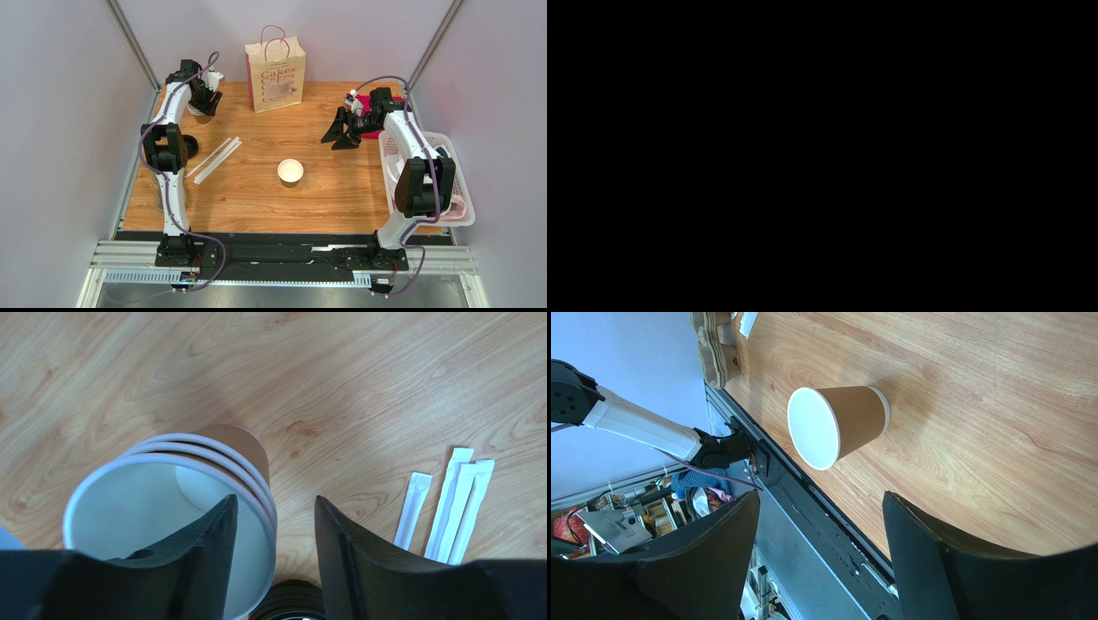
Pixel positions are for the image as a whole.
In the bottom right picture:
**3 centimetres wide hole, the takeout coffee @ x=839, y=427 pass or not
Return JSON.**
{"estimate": false}

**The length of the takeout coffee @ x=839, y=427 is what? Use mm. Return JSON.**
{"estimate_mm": 114}

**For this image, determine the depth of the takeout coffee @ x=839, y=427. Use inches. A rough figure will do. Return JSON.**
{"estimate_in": 10}

